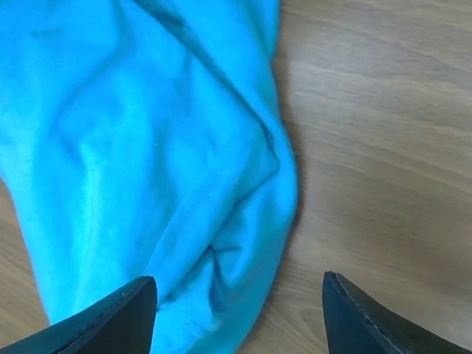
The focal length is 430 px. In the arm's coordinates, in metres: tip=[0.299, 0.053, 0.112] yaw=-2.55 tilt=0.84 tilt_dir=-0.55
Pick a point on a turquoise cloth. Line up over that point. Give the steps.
Turquoise cloth: at (111, 84)
Going straight down, the gripper lands at: (314, 245)
Error right in the image ~ -0.077 m
Error up in the image ~ 0.079 m
Image right, in the arm's axes = (cos(yaw), sin(yaw)) = (cos(-2.55), sin(-2.55)) = (-0.830, -0.558)
Image up, in the arm's axes = (-sin(yaw), cos(yaw)) = (0.558, -0.830)
Move = error right * image right + error up * image up = -0.077 * (-0.830, -0.558) + 0.079 * (0.558, -0.830) = (0.108, -0.023) m
Goal = tip + move = (0.299, 0.053) + (0.108, -0.023) = (0.407, 0.030) m
Distance to move = sqrt(0.108**2 + (-0.023)**2) = 0.110 m
Already lined up (within 0.02 m)? 0.110 >= 0.02, so no
